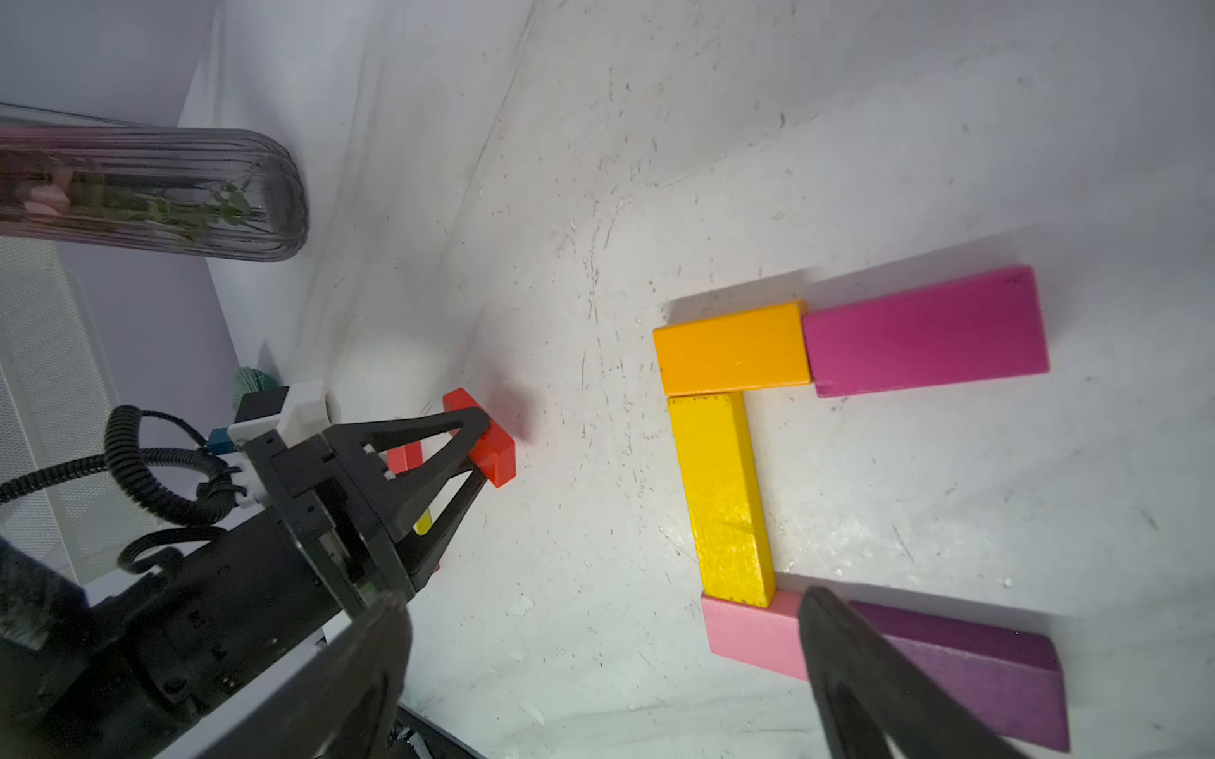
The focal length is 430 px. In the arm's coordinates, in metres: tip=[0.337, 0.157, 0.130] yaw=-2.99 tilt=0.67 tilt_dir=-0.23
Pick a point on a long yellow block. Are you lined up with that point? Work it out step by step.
Long yellow block: at (706, 417)
Spot straight below the gripper: (754, 450)
Error right in the image ~ -0.020 m
Error up in the image ~ 0.011 m
Image right, in the arm's axes = (cos(yaw), sin(yaw)) = (cos(-2.99), sin(-2.99)) = (-0.989, -0.151)
Image up, in the arm's axes = (-sin(yaw), cos(yaw)) = (0.151, -0.989)
Move = error right * image right + error up * image up = -0.020 * (-0.989, -0.151) + 0.011 * (0.151, -0.989) = (0.021, -0.008) m
New position = tip + move = (0.337, 0.157) + (0.021, -0.008) = (0.358, 0.149) m
Length of the move = sqrt(0.021**2 + (-0.008)**2) = 0.022 m
Lined up (within 0.02 m)? 0.022 >= 0.02, so no
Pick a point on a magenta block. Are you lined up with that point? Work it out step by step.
Magenta block: at (959, 330)
Spot straight below the gripper: (754, 450)
Error right in the image ~ 0.058 m
Error up in the image ~ 0.054 m
Image right, in the arm's axes = (cos(yaw), sin(yaw)) = (cos(-2.99), sin(-2.99)) = (-0.989, -0.151)
Image up, in the arm's axes = (-sin(yaw), cos(yaw)) = (0.151, -0.989)
Move = error right * image right + error up * image up = 0.058 * (-0.989, -0.151) + 0.054 * (0.151, -0.989) = (-0.049, -0.062) m
New position = tip + move = (0.337, 0.157) + (-0.049, -0.062) = (0.288, 0.095) m
Length of the move = sqrt((-0.049)**2 + (-0.062)**2) = 0.079 m
Lined up (within 0.02 m)? 0.079 >= 0.02, so no
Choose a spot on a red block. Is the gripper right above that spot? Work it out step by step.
Red block: at (495, 446)
Spot straight below the gripper: (754, 450)
Error right in the image ~ -0.143 m
Error up in the image ~ -0.028 m
Image right, in the arm's axes = (cos(yaw), sin(yaw)) = (cos(-2.99), sin(-2.99)) = (-0.989, -0.151)
Image up, in the arm's axes = (-sin(yaw), cos(yaw)) = (0.151, -0.989)
Move = error right * image right + error up * image up = -0.143 * (-0.989, -0.151) + (-0.028) * (0.151, -0.989) = (0.137, 0.049) m
New position = tip + move = (0.337, 0.157) + (0.137, 0.049) = (0.474, 0.206) m
Length of the move = sqrt(0.137**2 + 0.049**2) = 0.145 m
Lined up (within 0.02 m)? 0.145 >= 0.02, so no
